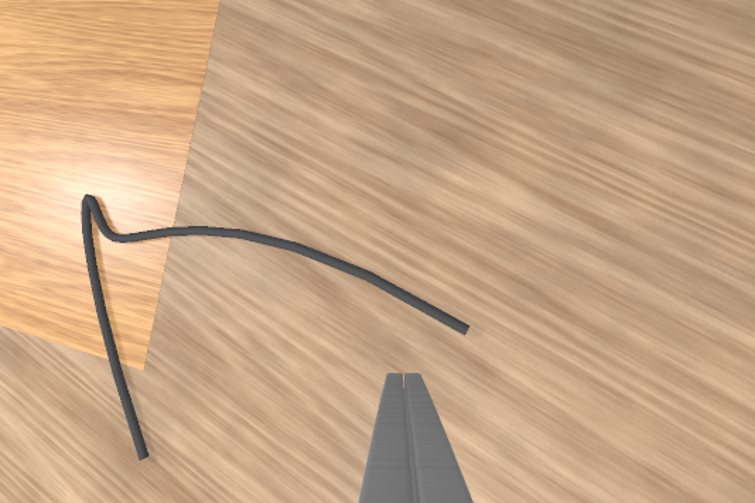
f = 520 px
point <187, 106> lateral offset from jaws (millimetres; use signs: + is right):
-131
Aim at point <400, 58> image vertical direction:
up
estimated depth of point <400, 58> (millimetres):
302
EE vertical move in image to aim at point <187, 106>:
up
